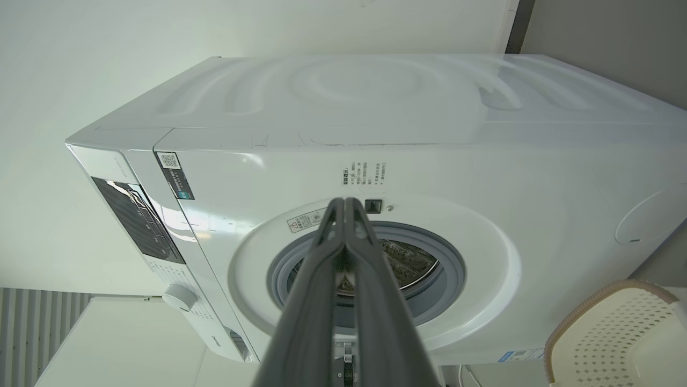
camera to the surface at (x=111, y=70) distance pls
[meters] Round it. That's 0.80 meters.
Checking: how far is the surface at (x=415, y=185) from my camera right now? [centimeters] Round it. It's 31 centimeters away.
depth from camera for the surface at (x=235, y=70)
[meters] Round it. The surface at (x=235, y=70) sits about 0.55 meters away.
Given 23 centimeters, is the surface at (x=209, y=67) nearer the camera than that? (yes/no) no
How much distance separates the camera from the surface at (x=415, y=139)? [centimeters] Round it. It's 29 centimeters away.
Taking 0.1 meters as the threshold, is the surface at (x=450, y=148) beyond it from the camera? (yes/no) yes
